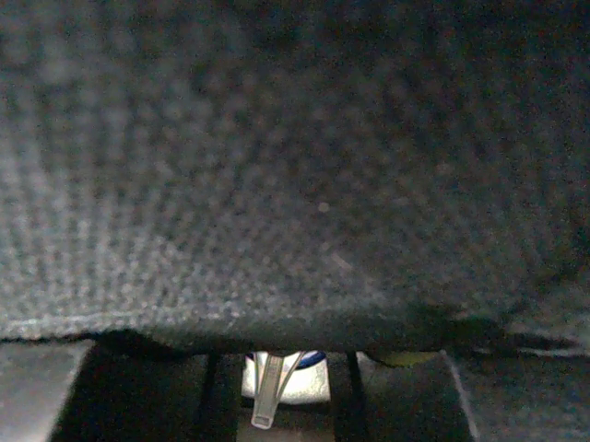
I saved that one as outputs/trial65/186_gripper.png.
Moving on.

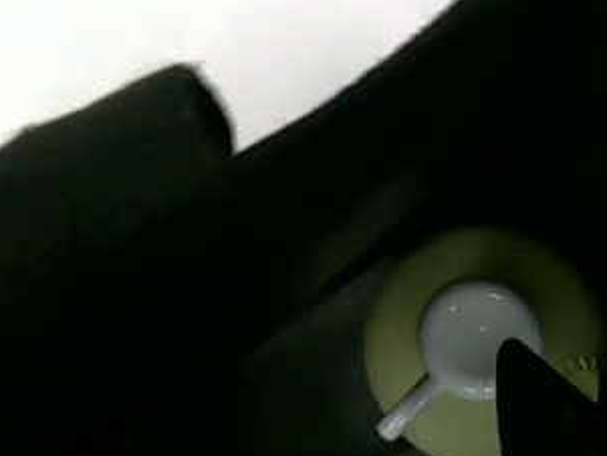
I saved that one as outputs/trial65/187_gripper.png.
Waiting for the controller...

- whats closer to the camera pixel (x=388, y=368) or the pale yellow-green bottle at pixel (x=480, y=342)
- the pale yellow-green bottle at pixel (x=480, y=342)
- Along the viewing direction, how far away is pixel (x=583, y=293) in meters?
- around 0.228 m
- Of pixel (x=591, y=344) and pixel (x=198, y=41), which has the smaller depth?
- pixel (x=591, y=344)
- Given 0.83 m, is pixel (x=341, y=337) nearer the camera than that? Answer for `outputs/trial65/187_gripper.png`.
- yes
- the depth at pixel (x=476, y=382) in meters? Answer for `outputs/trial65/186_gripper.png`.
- around 0.033 m
